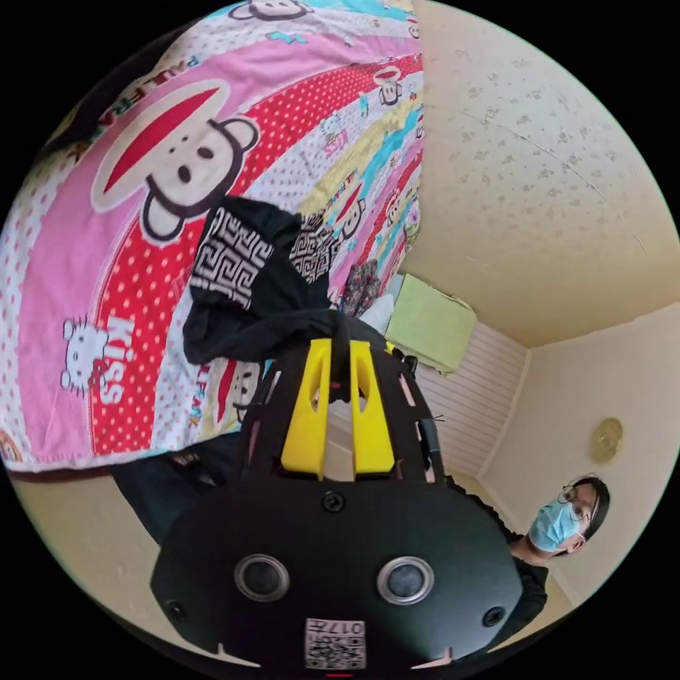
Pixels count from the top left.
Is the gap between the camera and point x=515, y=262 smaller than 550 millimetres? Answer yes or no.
No.

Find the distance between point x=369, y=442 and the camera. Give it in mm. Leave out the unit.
69

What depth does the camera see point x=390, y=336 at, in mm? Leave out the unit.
2446

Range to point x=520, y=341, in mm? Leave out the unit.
2549

